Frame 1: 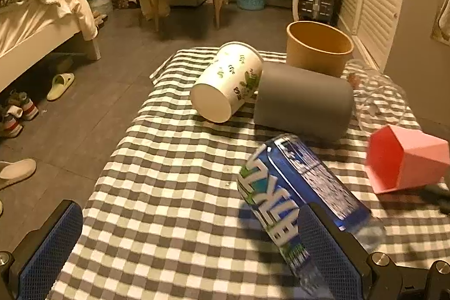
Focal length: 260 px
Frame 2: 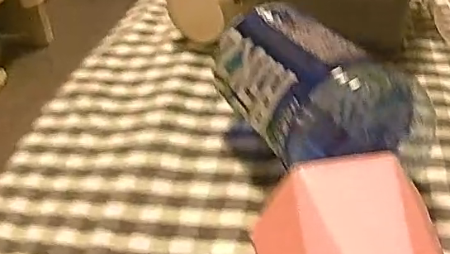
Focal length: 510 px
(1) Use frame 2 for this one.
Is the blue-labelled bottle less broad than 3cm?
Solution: no
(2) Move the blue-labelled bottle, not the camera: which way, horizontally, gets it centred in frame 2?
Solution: left
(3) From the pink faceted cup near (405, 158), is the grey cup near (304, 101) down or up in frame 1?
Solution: up
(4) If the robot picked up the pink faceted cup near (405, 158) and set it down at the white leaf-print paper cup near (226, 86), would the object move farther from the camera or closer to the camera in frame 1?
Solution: farther
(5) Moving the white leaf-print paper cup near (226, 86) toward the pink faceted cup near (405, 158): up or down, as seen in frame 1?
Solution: down
